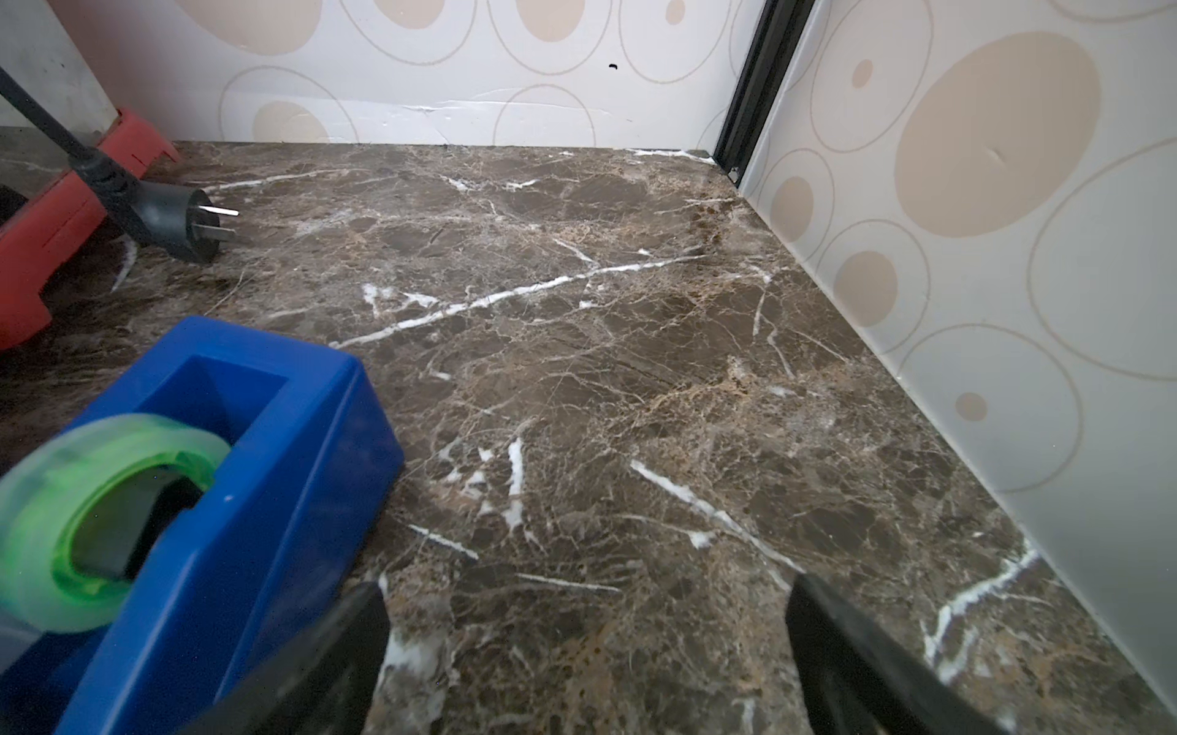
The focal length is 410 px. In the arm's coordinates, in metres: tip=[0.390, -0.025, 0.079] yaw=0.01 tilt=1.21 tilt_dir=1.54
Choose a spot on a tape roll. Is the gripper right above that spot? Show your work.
Tape roll: pixel (132, 452)
Going straight down, the gripper lands at: (566, 656)
Offset right in the image ≈ -0.105 m
Offset up in the image ≈ 0.021 m
Image right, in the arm's axes = (cos(yaw), sin(yaw)) = (cos(0.01), sin(0.01)) = (1.000, 0.010)
Image up, in the arm's axes = (-sin(yaw), cos(yaw)) = (-0.010, 1.000)
Move = offset right × image right + offset up × image up = -0.105 × (1.000, 0.010) + 0.021 × (-0.010, 1.000) = (-0.105, 0.020) m
New position = tip + move = (0.390, -0.025) + (-0.105, 0.020) = (0.285, -0.005) m
Distance to move = √((-0.105)² + 0.020²) = 0.107 m
Lined up (within 0.02 m)? 0.107 ≥ 0.02, so no
